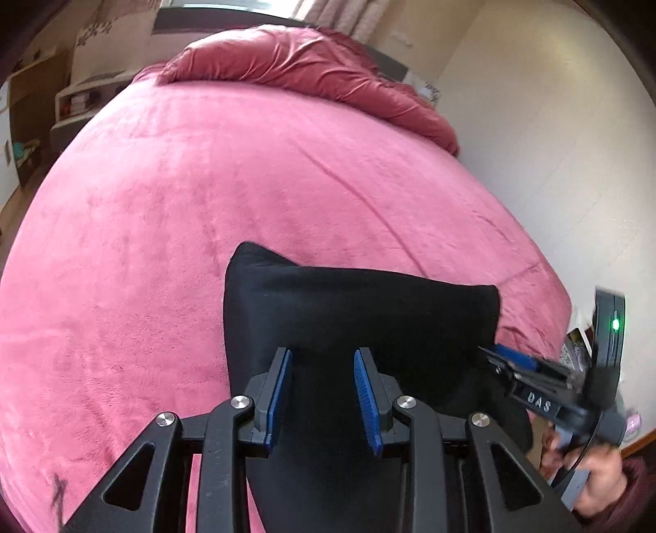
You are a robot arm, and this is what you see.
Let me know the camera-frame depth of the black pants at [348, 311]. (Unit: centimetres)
Approximately 15.7 centimetres.

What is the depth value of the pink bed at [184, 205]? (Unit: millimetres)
Approximately 242 millimetres.

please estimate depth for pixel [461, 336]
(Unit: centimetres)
Approximately 19.9 centimetres.

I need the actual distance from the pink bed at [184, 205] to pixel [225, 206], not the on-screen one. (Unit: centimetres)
Approximately 4.8 centimetres.

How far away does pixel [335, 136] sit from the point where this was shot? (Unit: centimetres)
Approximately 53.7 centimetres.

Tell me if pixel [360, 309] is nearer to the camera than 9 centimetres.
Nope.

